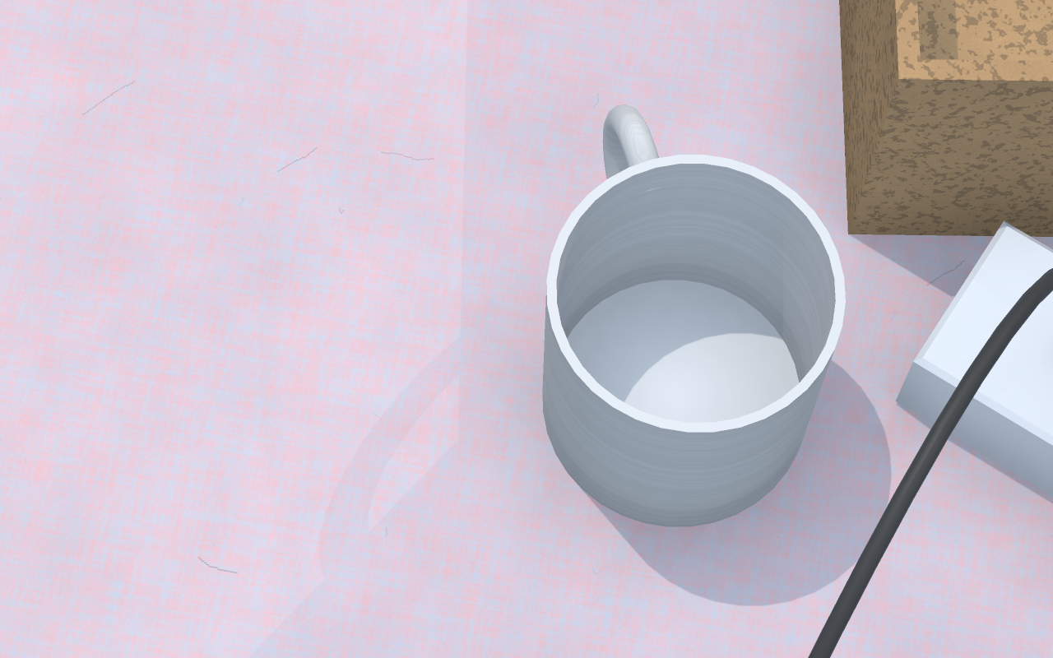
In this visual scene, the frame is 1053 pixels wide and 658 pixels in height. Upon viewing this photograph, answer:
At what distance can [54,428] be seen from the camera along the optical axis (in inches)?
32.66

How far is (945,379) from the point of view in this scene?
79.4 cm

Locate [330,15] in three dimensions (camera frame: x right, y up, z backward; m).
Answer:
(-0.070, 0.113, -0.886)

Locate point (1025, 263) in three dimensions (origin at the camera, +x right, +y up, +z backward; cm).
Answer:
(16.3, 2.1, -80.6)

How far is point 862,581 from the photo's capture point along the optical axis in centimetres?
58.0

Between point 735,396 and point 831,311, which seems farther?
point 735,396

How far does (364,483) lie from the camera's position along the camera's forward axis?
0.823 metres

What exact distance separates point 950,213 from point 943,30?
80 millimetres

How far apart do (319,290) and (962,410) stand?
1.042 feet

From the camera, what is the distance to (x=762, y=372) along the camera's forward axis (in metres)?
0.834

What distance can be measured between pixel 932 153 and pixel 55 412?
304 millimetres

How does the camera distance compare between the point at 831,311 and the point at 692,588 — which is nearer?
the point at 831,311

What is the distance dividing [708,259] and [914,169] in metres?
0.074

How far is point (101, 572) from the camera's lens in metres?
0.812

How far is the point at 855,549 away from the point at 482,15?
0.234 meters

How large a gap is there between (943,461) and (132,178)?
0.296m

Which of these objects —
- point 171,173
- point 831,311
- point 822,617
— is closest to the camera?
point 831,311

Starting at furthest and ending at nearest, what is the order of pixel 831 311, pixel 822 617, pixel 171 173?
pixel 171 173 > pixel 822 617 > pixel 831 311

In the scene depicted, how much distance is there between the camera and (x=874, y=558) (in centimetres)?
57.9

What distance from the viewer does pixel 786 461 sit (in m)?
0.806

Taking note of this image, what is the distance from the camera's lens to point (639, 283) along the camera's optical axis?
2.770 feet

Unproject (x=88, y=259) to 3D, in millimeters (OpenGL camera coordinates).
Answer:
(-151, 24, -851)
